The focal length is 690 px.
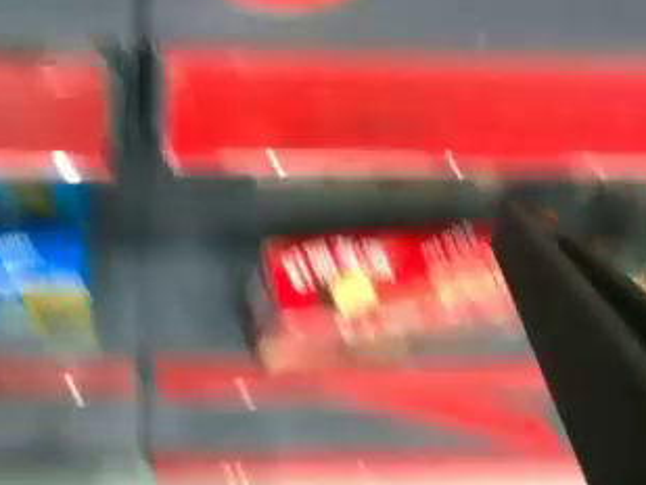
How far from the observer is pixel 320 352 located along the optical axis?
559 mm

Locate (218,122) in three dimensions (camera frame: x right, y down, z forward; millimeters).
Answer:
(-35, -40, 223)

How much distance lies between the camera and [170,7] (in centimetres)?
21.5

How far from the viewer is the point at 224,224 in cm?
60.2

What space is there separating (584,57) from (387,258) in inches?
11.34

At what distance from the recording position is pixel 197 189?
2.020 feet

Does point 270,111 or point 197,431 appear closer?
point 270,111

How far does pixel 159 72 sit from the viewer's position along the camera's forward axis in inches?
8.33

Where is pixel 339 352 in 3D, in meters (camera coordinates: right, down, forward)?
(0.011, 0.090, 0.567)

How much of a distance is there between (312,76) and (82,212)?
364 millimetres

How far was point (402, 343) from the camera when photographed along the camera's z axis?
0.585 m

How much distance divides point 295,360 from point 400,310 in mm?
107

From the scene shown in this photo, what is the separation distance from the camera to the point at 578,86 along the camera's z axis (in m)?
0.243

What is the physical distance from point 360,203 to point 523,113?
0.395 metres

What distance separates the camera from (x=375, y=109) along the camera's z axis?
23.2cm

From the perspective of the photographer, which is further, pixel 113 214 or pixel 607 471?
pixel 113 214

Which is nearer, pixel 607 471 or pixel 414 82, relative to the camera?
pixel 607 471
